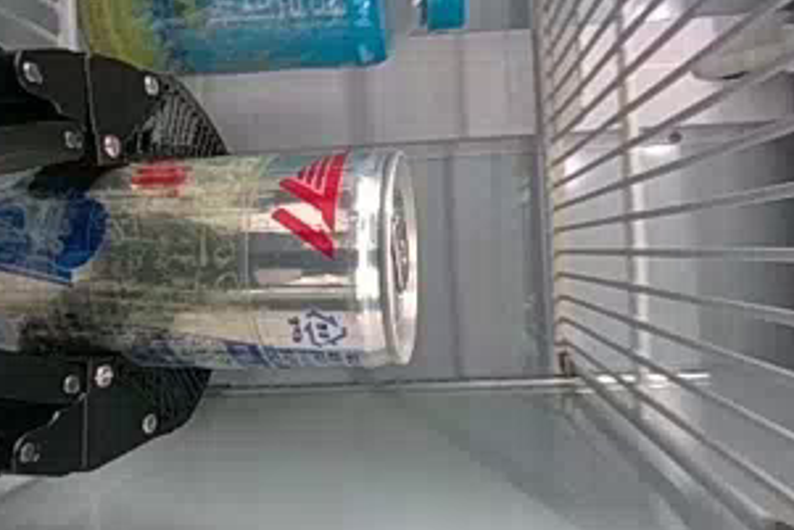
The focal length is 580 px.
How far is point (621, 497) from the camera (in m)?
0.227
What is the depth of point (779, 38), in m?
0.401
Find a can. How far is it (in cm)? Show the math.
Position in the image: (222, 262)
Endpoints: (168, 161), (174, 364)
Apparent size = sqrt((174 - 168)^2 + (364 - 161)^2) = 203 px
Physical size ≈ 5.0 cm
Distance from the camera = focal length * physical size / apparent size = 580 * 5.0 / 203 = 14.3 cm
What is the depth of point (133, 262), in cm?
13.5
